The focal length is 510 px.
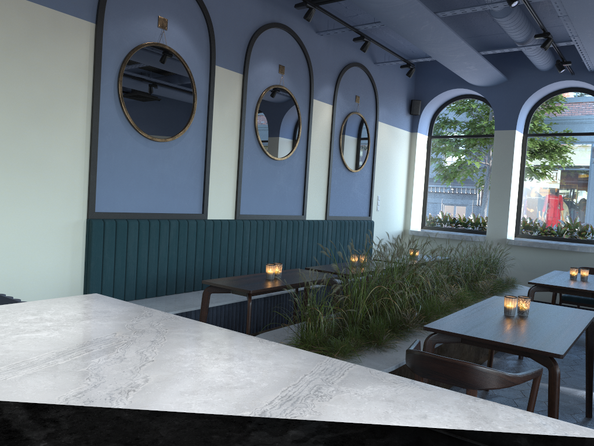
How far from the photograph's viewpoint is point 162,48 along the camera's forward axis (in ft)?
14.9

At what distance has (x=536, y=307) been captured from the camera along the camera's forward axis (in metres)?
3.63

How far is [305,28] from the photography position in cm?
625

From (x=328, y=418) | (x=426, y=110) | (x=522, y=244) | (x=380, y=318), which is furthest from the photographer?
(x=426, y=110)

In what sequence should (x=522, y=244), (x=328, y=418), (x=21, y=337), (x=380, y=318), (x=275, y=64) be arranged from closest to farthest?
(x=328, y=418) → (x=21, y=337) → (x=380, y=318) → (x=275, y=64) → (x=522, y=244)

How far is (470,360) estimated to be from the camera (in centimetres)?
438

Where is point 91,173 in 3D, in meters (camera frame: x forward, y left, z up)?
(4.08, 1.63, 0.39)

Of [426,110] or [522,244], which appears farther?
[426,110]

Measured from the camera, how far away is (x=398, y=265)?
13.7 ft

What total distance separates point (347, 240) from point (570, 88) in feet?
14.0

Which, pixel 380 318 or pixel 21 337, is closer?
pixel 21 337

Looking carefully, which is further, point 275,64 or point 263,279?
point 275,64

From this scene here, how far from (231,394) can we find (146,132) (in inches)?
158

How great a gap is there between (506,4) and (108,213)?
4.32 metres

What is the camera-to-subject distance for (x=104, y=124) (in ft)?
13.7

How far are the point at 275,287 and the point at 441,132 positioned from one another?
20.9 ft

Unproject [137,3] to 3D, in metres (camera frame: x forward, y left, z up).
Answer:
(4.32, 1.34, 1.84)

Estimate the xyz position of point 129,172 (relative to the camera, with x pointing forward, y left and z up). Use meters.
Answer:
(4.39, 1.43, 0.43)

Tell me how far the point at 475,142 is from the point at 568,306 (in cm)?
304

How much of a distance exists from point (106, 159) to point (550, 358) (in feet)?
11.4

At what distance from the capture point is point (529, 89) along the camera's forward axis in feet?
25.7

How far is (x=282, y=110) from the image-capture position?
236 inches

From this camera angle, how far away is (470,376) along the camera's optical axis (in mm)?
2110
